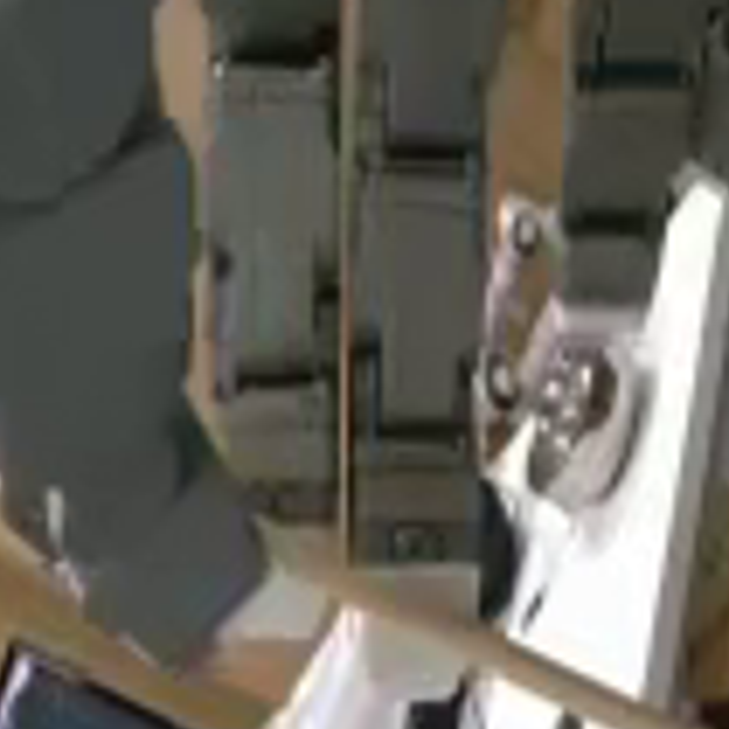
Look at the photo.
Looking through the camera, point (59,690) is about 83.8 cm away.
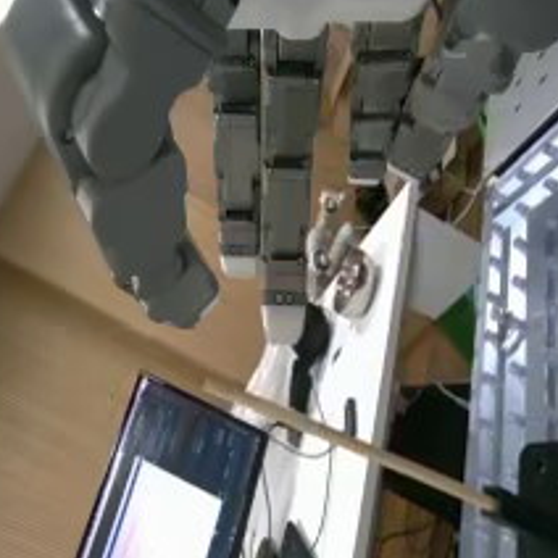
Looking through the camera, point (85,338) is about 237.1 cm away.
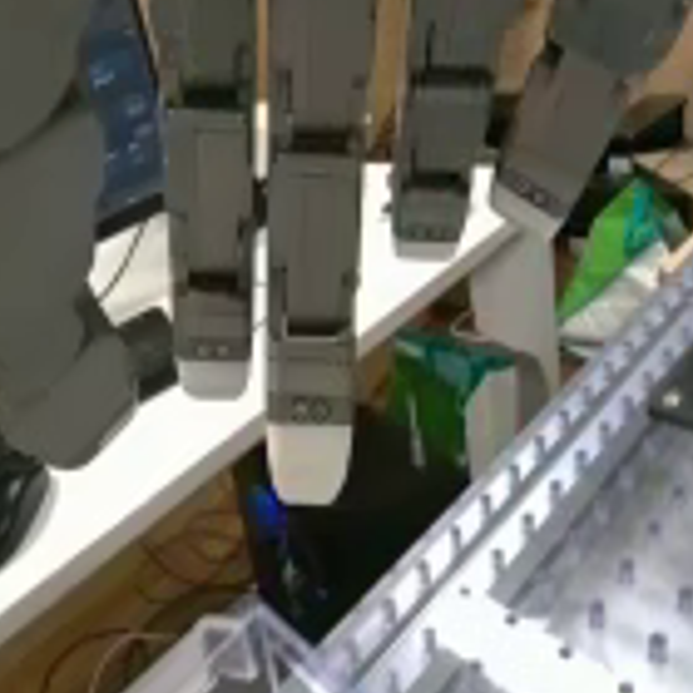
Looking through the camera, point (487,403) is about 118.2 cm away.
